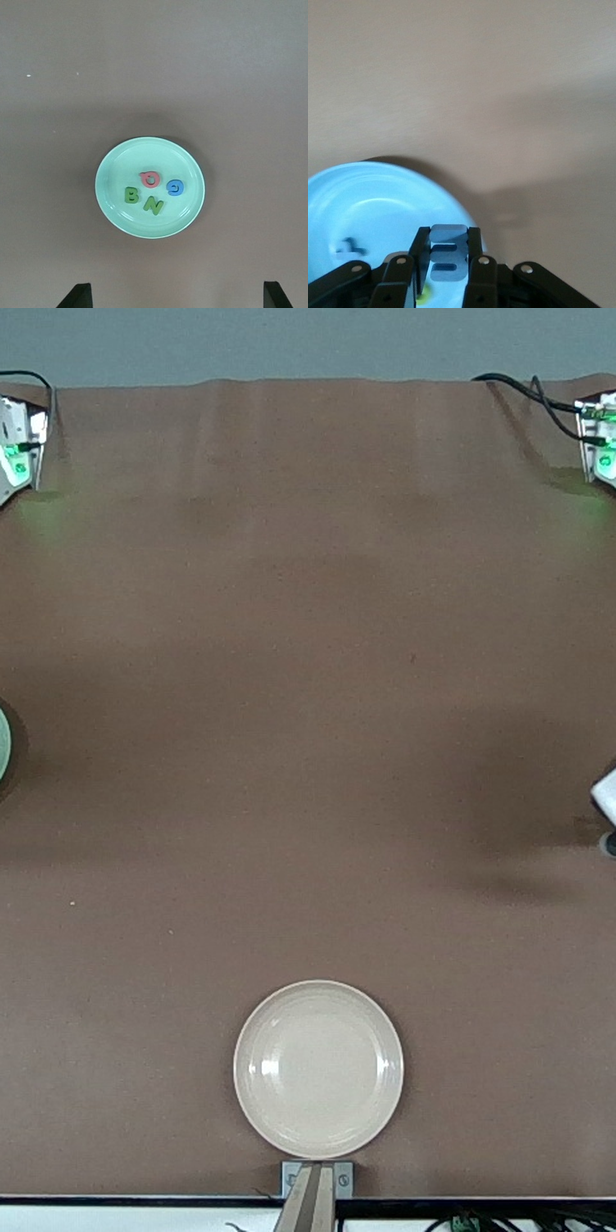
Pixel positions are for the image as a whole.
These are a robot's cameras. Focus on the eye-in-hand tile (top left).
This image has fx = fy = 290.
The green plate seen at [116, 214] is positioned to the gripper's left.
